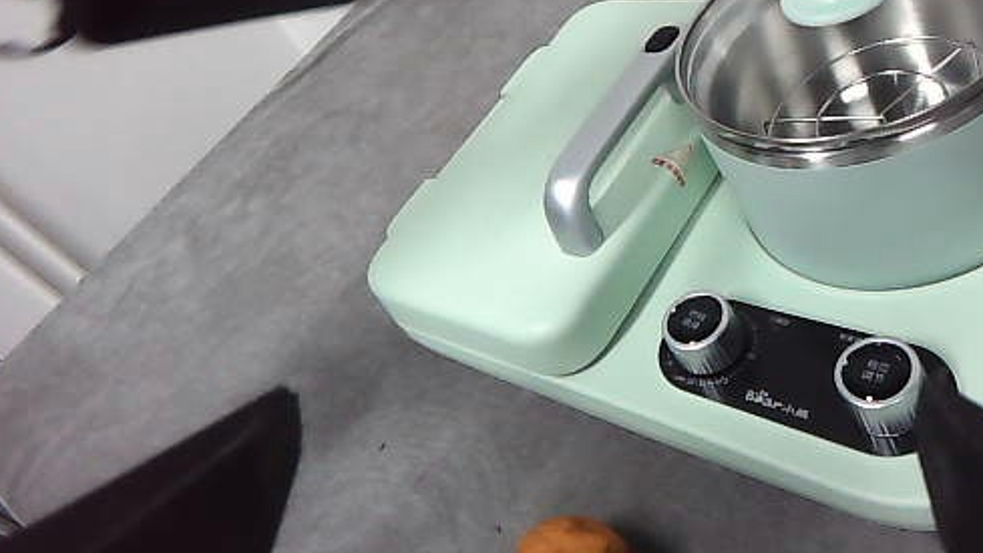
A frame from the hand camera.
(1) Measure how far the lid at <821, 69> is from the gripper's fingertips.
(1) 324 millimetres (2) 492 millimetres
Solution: (1)
